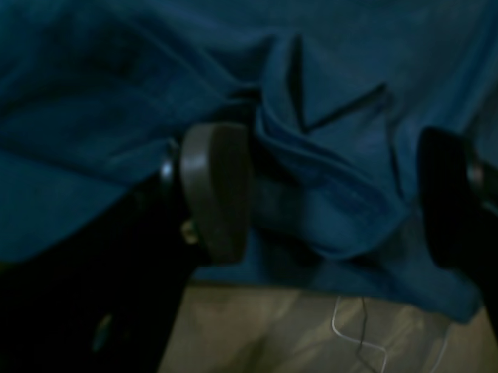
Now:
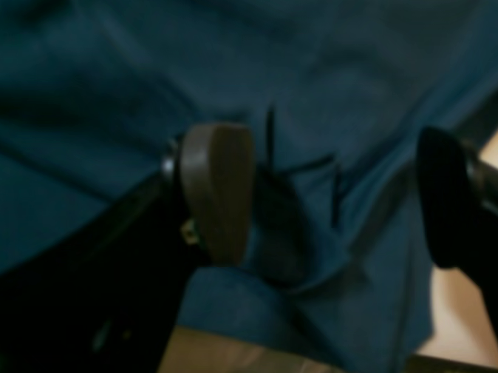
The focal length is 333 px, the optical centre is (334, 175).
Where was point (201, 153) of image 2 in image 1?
on the gripper
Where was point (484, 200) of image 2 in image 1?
on the gripper
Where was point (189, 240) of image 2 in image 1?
on the gripper
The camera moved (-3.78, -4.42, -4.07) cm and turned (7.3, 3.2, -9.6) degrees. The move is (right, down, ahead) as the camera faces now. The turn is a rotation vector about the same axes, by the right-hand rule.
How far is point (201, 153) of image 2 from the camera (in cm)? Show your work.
Same point in image 1: it moves with the camera, so can't triangulate
Estimated depth ~ 7.5 cm
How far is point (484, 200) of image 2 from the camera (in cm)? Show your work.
Same point in image 1: it moves with the camera, so can't triangulate
Estimated depth ~ 7.5 cm
